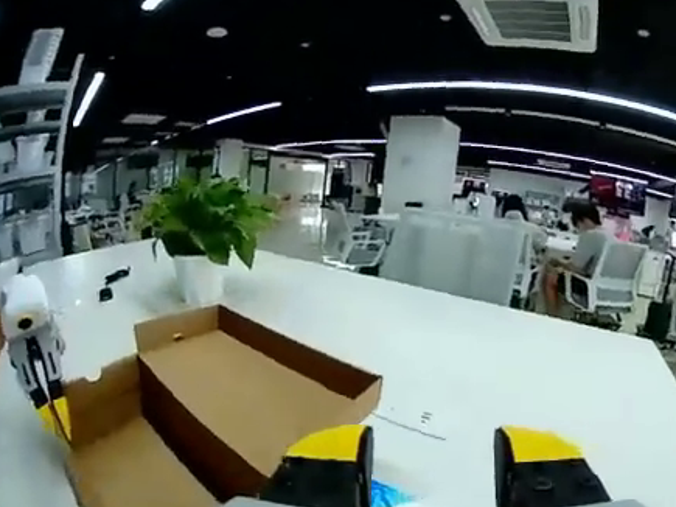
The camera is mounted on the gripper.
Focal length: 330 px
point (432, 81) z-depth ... 352 centimeters
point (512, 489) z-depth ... 6 centimeters
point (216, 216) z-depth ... 76 centimeters
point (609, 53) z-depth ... 171 centimeters
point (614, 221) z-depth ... 227 centimeters
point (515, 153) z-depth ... 443 centimeters
